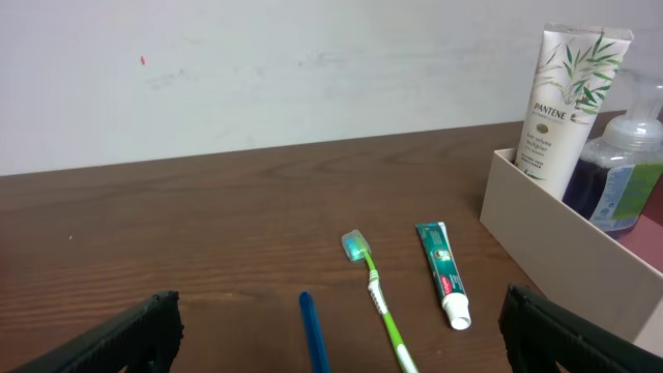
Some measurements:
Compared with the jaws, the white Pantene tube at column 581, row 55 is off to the right.
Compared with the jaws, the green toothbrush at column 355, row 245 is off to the right.
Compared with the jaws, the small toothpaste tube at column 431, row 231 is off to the right.
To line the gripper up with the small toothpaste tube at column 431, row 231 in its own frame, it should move 106 millimeters right and 133 millimeters down.
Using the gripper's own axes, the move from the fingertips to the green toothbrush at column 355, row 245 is 23 millimeters right, 143 millimeters down and 228 millimeters forward.
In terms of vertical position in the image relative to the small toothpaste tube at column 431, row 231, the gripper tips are further down.
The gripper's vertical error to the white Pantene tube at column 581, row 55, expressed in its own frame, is 50 millimeters up.
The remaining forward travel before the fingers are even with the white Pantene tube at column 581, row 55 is 210 millimeters.
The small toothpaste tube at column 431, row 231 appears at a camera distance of 367 millimeters.
